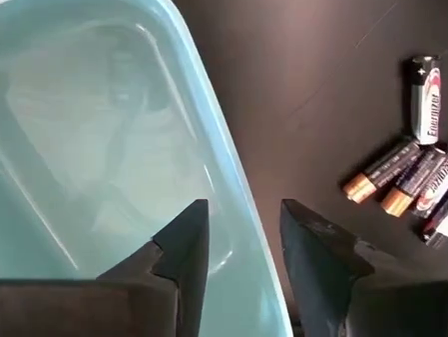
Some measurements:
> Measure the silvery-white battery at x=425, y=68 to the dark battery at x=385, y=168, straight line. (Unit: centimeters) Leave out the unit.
6.0
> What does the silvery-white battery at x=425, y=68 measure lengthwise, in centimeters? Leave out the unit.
5.0
